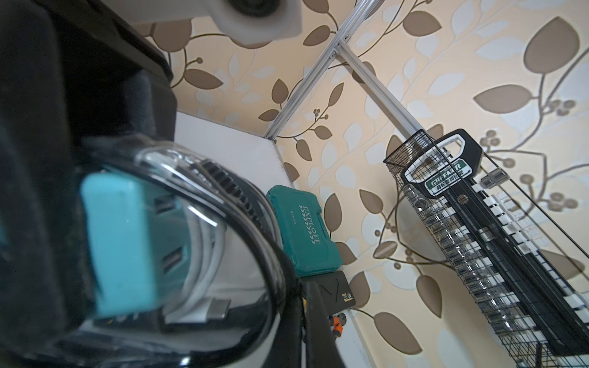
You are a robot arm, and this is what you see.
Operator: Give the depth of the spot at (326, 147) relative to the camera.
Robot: approx. 0.724 metres
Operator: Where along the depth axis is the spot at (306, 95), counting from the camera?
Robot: approx. 0.813 metres
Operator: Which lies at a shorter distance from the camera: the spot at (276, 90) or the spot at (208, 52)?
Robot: the spot at (208, 52)
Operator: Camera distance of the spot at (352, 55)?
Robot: approx. 0.668 metres
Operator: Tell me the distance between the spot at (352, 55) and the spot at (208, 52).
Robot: approx. 0.440 metres
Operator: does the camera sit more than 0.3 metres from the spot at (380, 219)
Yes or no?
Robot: yes
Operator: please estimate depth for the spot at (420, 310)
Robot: approx. 0.493 metres
